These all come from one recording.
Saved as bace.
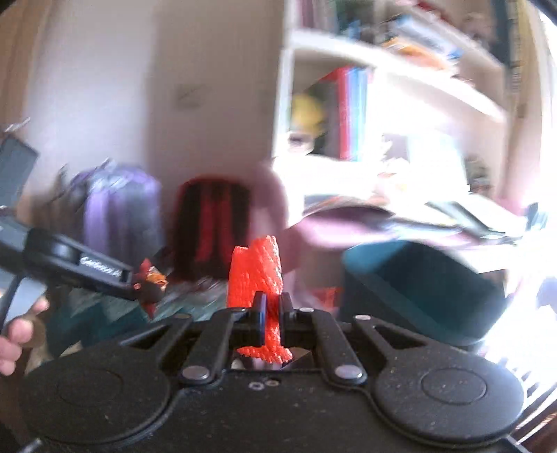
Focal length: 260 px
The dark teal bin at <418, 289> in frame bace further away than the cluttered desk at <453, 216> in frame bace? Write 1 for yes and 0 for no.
0

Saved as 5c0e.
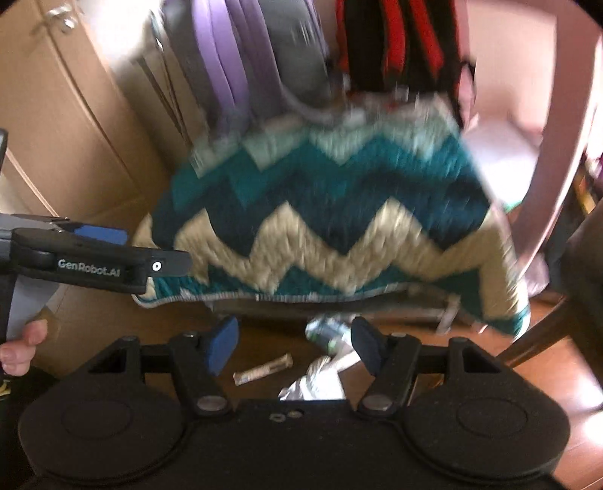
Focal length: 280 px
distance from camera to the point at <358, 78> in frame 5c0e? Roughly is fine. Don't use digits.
Fifty centimetres

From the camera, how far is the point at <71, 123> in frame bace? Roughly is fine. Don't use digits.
Seventy centimetres

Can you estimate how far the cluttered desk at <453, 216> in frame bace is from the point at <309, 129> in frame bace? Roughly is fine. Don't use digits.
Forty-seven centimetres

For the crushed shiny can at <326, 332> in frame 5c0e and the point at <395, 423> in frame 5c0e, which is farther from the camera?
The crushed shiny can at <326, 332> in frame 5c0e

